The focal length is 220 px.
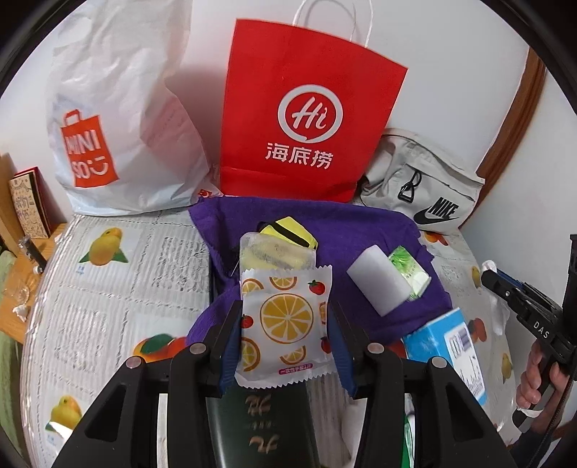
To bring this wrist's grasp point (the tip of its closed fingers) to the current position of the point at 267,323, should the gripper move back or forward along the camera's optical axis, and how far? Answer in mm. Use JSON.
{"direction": "back", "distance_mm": 20}

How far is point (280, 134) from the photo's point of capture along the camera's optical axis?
268 millimetres

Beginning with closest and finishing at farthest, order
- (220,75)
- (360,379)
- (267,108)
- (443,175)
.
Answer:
(360,379) → (267,108) → (220,75) → (443,175)

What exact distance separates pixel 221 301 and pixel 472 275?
0.54 meters

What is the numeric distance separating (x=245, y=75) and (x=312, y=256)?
0.24 m

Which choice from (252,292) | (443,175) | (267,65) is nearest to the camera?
(252,292)

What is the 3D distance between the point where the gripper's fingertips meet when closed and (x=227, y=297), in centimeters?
9.9

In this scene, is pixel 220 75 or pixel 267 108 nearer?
pixel 267 108

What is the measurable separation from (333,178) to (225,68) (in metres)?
0.26

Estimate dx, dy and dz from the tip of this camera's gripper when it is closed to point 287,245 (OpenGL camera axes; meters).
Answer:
(0.003, 0.040, -0.122)

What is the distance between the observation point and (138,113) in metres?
0.15

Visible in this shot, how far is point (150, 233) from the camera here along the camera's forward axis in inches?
10.39

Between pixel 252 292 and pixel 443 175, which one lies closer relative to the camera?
pixel 252 292

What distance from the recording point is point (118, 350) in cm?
16.8

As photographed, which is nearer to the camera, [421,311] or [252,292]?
[252,292]

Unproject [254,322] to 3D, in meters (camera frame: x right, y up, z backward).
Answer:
(-0.016, -0.037, -0.109)

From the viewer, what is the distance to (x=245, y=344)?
103mm

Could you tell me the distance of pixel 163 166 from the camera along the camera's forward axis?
0.732ft

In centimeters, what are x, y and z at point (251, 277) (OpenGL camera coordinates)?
(-1.9, -1.5, -12.2)

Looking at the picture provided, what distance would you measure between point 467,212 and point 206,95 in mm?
601

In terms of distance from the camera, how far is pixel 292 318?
0.375ft

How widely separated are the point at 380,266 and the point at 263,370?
199 millimetres

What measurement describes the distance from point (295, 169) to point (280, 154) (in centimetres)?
3.5

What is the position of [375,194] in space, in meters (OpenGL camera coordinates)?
(0.172, 0.106, -0.389)

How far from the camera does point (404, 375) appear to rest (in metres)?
0.06

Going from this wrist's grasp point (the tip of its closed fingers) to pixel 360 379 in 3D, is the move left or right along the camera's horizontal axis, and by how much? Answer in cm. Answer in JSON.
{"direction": "right", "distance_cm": 2.7}

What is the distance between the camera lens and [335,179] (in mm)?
330
